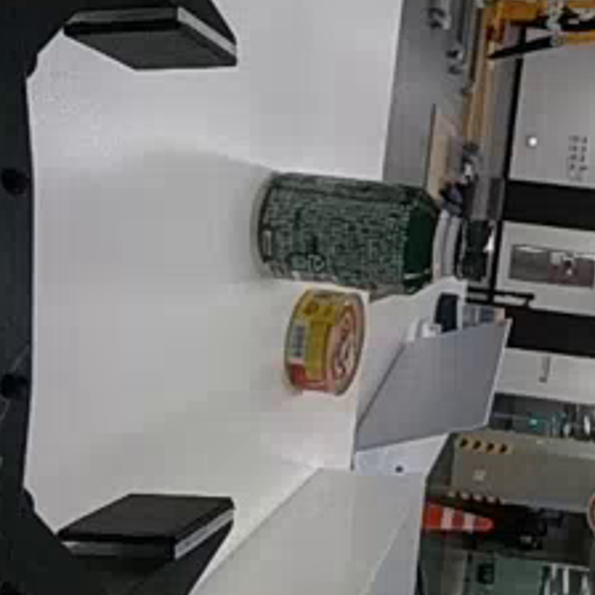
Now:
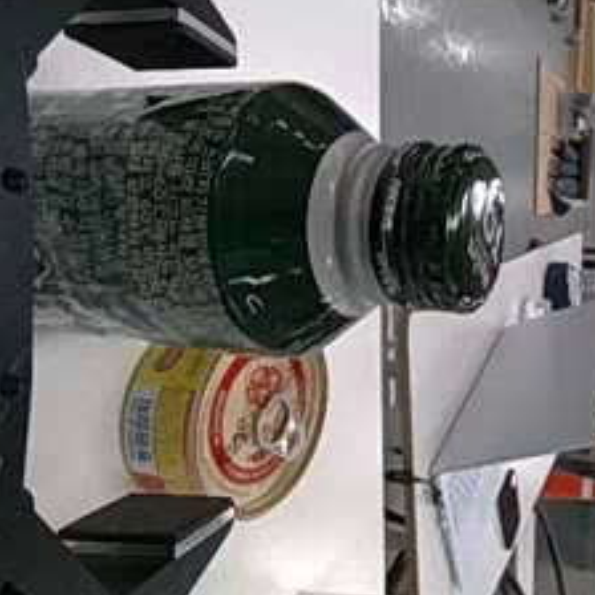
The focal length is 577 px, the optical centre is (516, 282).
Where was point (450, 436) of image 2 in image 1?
[364, 420]
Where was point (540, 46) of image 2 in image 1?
[437, 94]
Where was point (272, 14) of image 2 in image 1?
[348, 131]
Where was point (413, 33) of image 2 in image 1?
hidden
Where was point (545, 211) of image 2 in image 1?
hidden
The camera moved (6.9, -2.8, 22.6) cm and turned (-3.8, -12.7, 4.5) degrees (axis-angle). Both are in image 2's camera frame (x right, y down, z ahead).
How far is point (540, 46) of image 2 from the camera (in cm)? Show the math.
Same point in image 1: (437, 94)
Lens distortion: small
With the camera's turn undone = (437, 94) rotated by (3.8, 12.7, -4.5) degrees = (549, 54)
Parallax in x = 549 − 540 = 9 px, too small to triangulate
Depth ≈ 424.1 cm
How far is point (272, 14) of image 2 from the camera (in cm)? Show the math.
Same point in image 1: (348, 131)
Lens distortion: small
With the camera's turn undone = (348, 131) rotated by (3.8, 12.7, -4.5) degrees = (466, 105)
Parallax in x = 466 − 272 = 194 px
Pixels from centre = 466 − 516 = -50 px
Depth = (focal length × move right − pixels from centre × move ahead) / parallax = (577 × 6.9 − (-50) × 22.6) / 194 = (3981.3 − (-1130)) / 194 = 5111.3 / 194 = 26.3 cm
